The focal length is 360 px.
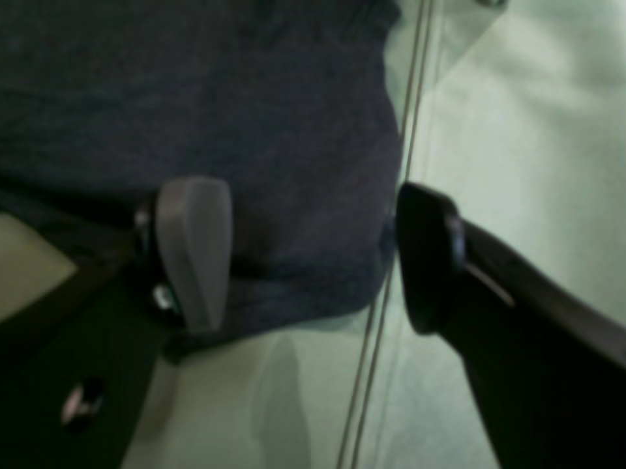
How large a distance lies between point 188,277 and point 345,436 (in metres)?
0.138

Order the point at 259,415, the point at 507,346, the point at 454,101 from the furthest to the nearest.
the point at 454,101 → the point at 259,415 → the point at 507,346

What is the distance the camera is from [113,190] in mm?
194

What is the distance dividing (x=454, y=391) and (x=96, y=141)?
0.784ft

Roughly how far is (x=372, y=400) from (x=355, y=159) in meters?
0.135

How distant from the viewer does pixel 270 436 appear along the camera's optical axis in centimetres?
17.6

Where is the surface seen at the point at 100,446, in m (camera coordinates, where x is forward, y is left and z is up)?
(0.066, 0.039, -0.039)

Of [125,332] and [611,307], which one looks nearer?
[125,332]

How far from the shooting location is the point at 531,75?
0.246 meters

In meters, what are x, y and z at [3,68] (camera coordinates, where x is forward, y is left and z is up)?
(0.213, 0.187, 0.101)

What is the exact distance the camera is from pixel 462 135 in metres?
0.230

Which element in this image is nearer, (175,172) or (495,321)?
(495,321)

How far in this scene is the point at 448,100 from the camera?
0.235 metres

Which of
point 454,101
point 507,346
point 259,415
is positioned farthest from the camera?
point 454,101

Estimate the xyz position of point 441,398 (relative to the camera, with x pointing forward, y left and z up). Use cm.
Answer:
(18.7, -6.7, -8.6)

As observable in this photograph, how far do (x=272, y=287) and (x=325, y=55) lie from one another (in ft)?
0.510

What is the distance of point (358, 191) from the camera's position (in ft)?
0.685

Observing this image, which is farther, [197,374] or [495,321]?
[197,374]

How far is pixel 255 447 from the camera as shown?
0.174m

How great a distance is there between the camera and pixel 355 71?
9.23 inches

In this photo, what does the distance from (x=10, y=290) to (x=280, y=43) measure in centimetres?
21.1

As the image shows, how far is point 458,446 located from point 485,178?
153mm

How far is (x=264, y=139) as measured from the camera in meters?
0.213
